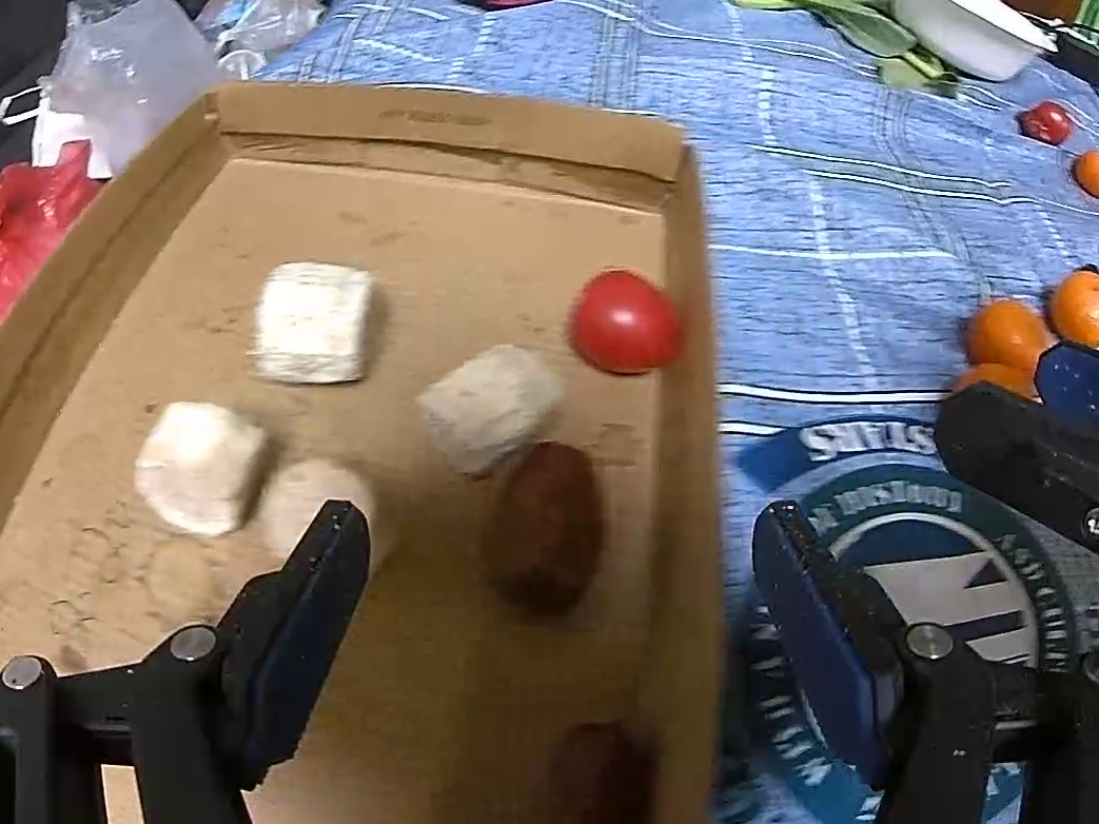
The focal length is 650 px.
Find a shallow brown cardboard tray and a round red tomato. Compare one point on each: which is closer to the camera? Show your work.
Shallow brown cardboard tray: pixel (450, 123), depth ≈ 23.8 cm
Round red tomato: pixel (626, 324), depth ≈ 18.5 cm
Compare the depths: 18.5 < 23.8
Answer: round red tomato
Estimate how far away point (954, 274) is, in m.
0.229
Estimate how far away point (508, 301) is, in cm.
21.5
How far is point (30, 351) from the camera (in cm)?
15.3
